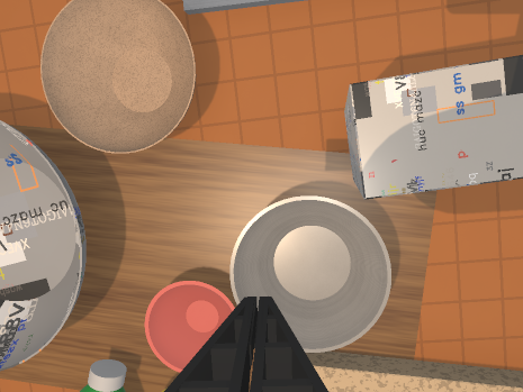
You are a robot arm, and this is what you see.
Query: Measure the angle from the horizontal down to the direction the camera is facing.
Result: 79 degrees.
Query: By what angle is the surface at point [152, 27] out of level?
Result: 48 degrees.
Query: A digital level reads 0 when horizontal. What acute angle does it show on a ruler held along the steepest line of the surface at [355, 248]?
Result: 54 degrees.
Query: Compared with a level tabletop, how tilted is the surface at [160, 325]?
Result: 53 degrees.
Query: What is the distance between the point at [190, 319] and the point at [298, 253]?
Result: 11.7 centimeters.
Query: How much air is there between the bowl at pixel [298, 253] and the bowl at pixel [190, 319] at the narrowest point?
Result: 1.4 centimeters.
